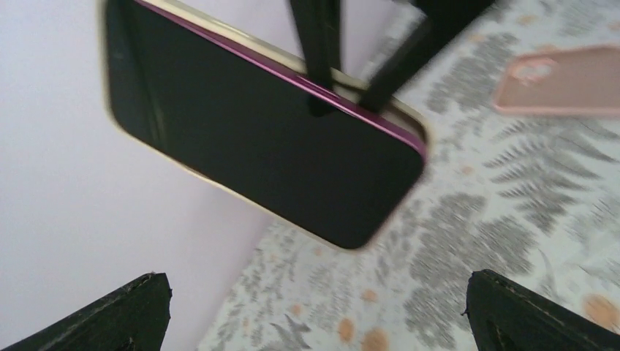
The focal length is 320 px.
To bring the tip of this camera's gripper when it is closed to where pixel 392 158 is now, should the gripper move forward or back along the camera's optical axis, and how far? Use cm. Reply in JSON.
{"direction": "forward", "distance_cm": 2.2}

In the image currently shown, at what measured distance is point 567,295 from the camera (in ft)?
0.788

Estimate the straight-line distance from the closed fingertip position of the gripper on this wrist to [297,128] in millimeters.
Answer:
60

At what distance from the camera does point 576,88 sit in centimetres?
30.8

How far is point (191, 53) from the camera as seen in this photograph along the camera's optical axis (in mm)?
121

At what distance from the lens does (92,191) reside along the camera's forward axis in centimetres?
36.9

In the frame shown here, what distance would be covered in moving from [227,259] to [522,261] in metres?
0.395

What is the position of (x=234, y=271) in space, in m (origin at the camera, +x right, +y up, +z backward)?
(-0.125, -0.158, -0.514)

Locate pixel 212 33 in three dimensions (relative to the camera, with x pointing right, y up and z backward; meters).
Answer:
(-0.037, 0.052, -0.116)

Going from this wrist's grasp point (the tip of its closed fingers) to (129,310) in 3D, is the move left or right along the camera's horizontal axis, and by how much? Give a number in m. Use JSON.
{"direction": "left", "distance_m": 0.046}

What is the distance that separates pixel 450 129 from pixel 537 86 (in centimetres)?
9.6

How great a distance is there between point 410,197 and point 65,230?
1.324 ft

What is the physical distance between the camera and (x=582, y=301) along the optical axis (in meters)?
0.234

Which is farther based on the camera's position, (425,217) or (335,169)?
(425,217)

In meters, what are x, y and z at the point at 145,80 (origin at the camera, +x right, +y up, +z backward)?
(-0.072, 0.041, -0.138)

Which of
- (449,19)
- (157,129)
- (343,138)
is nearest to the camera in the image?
(449,19)

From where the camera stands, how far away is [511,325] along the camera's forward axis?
74 mm

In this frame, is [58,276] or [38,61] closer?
[38,61]

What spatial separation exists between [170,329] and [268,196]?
17.04 inches

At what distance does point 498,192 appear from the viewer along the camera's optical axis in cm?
31.0

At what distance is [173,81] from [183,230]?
1.173ft

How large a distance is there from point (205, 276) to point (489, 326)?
468mm

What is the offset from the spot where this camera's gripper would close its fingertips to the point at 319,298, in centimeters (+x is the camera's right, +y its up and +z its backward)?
(0.9, -11.8, -29.4)

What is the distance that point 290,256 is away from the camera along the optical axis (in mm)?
456

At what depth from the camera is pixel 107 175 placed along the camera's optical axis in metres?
0.373

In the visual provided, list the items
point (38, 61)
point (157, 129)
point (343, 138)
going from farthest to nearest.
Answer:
point (38, 61) > point (157, 129) > point (343, 138)

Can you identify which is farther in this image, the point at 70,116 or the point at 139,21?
the point at 70,116
